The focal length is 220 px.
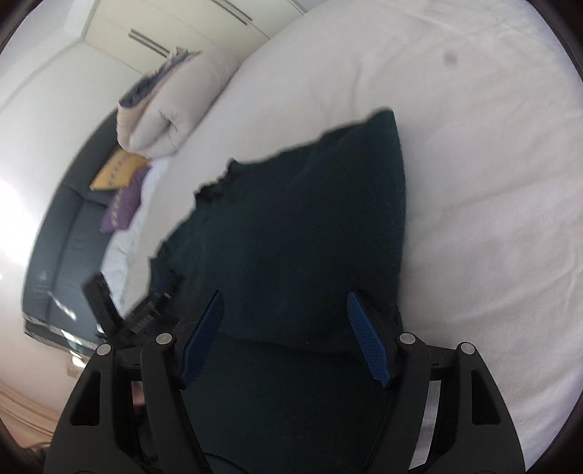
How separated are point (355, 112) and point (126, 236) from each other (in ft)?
3.779

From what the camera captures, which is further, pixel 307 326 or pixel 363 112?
pixel 363 112

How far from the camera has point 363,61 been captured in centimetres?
20.3

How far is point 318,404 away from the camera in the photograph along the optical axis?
10.6 cm

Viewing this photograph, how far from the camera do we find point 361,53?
0.214m

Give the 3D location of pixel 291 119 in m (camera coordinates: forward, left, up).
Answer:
(0.258, -0.008, 0.145)

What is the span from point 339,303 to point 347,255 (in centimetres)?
2.8

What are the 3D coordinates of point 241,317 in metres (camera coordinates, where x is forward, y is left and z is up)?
(0.172, 0.035, -0.068)

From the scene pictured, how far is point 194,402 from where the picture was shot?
16.9cm

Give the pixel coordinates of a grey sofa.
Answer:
(66, 248)

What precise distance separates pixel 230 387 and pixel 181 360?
0.130 metres

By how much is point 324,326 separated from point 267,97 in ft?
1.286

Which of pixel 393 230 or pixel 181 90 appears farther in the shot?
pixel 181 90

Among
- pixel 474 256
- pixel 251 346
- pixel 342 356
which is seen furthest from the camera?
pixel 251 346

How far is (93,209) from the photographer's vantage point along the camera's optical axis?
3.591 feet

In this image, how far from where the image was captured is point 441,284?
9.4cm

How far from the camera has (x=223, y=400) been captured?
5.99 inches

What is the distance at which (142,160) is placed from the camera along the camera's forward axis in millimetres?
1122

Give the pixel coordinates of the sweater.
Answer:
(310, 219)
